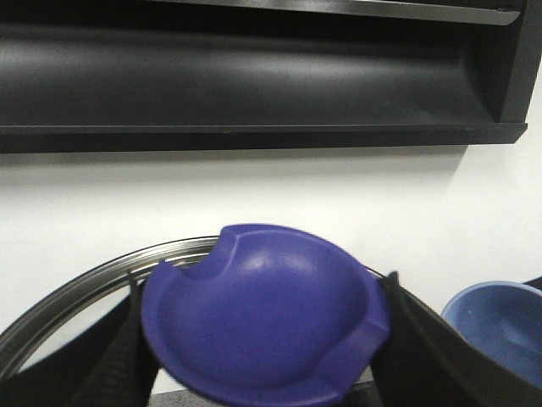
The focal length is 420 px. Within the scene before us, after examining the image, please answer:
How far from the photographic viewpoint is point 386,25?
42.7cm

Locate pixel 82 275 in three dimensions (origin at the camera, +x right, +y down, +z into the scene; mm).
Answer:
(-72, 34, 161)

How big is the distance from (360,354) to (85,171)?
369 millimetres

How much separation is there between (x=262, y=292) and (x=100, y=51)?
12.26 inches

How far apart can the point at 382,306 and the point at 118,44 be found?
0.336 metres

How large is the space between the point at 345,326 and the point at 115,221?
361 mm

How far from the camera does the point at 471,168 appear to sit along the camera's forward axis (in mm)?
523

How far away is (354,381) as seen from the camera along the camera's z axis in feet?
0.292

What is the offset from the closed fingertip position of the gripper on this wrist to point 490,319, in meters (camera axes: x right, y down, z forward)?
(0.157, 0.061, 0.184)

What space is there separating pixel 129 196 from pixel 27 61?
14.7 centimetres

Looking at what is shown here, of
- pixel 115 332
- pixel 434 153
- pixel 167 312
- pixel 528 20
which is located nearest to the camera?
pixel 115 332

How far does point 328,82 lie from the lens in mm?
410

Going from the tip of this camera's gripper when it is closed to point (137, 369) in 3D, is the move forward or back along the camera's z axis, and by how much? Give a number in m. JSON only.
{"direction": "back", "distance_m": 0.030}

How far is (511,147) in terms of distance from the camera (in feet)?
1.742

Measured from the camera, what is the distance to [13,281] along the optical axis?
40.9 centimetres

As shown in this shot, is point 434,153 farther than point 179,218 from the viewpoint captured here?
Yes

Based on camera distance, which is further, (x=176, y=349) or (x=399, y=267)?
(x=399, y=267)

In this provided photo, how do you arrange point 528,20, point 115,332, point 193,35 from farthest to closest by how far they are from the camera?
point 528,20 → point 193,35 → point 115,332

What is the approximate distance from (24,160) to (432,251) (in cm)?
47.0

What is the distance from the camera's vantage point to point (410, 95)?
43.3 cm

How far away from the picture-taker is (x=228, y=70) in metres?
0.382

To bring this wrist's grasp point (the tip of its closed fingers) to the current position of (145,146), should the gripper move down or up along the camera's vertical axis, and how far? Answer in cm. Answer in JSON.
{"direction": "up", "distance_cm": 6.6}

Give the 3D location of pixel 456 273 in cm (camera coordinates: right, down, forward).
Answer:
(24.6, 11.5, 55.8)

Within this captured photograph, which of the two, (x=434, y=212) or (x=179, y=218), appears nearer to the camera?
(x=179, y=218)

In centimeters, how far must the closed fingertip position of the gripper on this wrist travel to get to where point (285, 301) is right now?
0.5

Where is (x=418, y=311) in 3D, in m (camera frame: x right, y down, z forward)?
(0.033, 0.028, 0.093)

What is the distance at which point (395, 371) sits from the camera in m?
0.094
